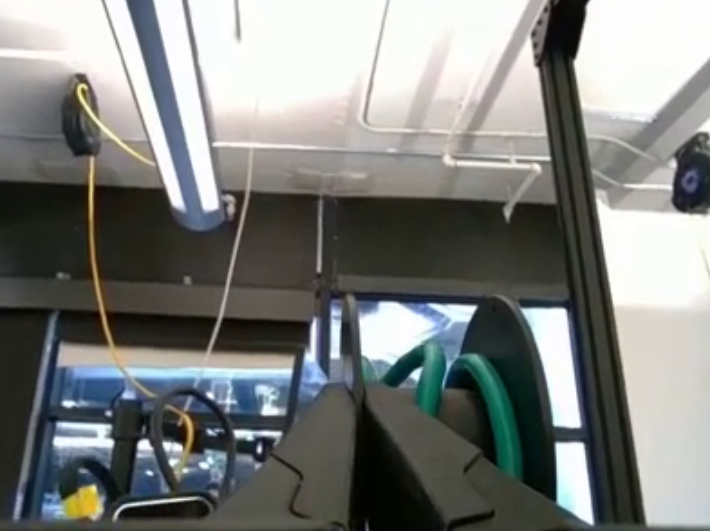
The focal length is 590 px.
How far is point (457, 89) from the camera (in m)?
2.77
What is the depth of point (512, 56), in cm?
251.7
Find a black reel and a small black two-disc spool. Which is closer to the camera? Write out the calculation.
Black reel: pixel (707, 174), depth ≈ 253.3 cm
Small black two-disc spool: pixel (349, 371), depth ≈ 11.0 cm
Comparison: 11.0 < 253.3
Closer: small black two-disc spool
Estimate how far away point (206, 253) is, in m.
3.54
